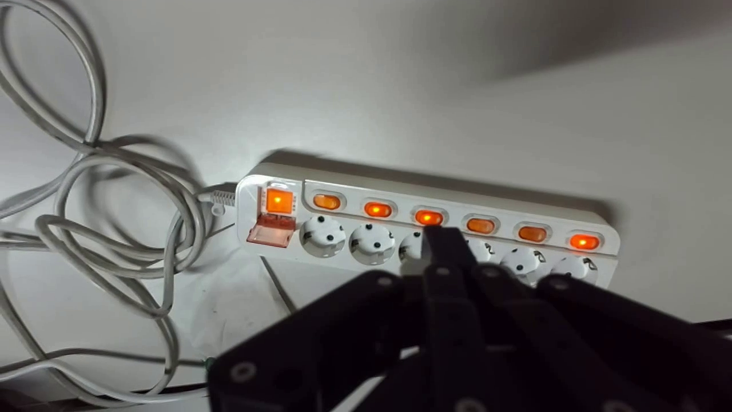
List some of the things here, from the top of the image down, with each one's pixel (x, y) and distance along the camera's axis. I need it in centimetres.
- white power strip: [358, 224]; 34.7 cm
- white electrical cable: [140, 278]; 42.2 cm

